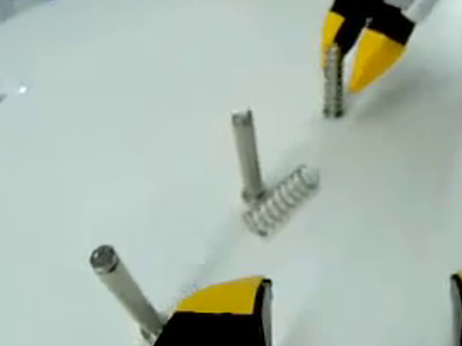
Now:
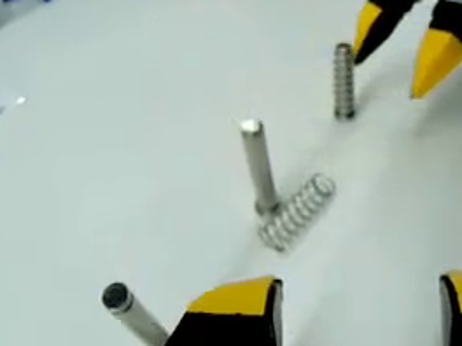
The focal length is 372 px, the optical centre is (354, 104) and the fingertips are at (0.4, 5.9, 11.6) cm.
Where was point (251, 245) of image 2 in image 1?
[236, 229]
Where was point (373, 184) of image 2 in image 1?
[358, 179]
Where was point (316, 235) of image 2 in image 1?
[299, 222]
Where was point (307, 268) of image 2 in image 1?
[292, 258]
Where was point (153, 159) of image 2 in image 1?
[147, 148]
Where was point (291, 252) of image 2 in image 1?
[274, 237]
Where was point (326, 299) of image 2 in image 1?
[313, 293]
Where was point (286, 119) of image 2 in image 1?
[277, 115]
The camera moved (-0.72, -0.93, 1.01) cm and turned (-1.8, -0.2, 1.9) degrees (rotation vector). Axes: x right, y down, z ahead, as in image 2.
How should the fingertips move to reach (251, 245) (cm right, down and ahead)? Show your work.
Match in image 1: (236, 229)
Lens distortion: large, but it mostly cancels out here
Without the rotation = (236, 229) rotated by (1.8, 0.2, -1.9) degrees = (243, 220)
Parallax in y = 220 - 245 = -25 px
Pixels from centre = 220 - 104 = 116 px
Depth = (focal length * move down - pixels from centre * move ahead) / parallax = (372 * (-0.93) - 116 * 1.01) / (-25) = (-345.96 - 117.16) / (-25) = -463.12 / (-25) = 18.5 cm
Right of the camera ~ -5.6 cm
Down from the camera ~ 7.6 cm
From the fingertips = (right, down, depth) - fingertips = (-5.6, 7.6, 18.5) - (0.4, 5.9, 11.6) = (-6.0, 1.7, 6.9) cm
Between the fingers? no
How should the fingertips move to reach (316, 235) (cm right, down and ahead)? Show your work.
Match in image 1: (299, 222)
Lens distortion: small
Without the rotation = (299, 222) rotated by (1.8, 0.2, -1.9) degrees = (305, 211)
Parallax in y = 211 - 235 = -24 px
Pixels from centre = 211 - 104 = 107 px
Depth = (focal length * move down - pixels from centre * move ahead) / parallax = (372 * (-0.93) - 107 * 1.01) / (-24) = (-345.96 - 108.07) / (-24) = -454.03 / (-24) = 18.9 cm
Right of the camera ~ -2.0 cm
Down from the camera ~ 7.0 cm
From the fingertips = (right, down, depth) - fingertips = (-2.0, 7.0, 18.9) - (0.4, 5.9, 11.6) = (-2.4, 1.1, 7.3) cm
Between the fingers? no
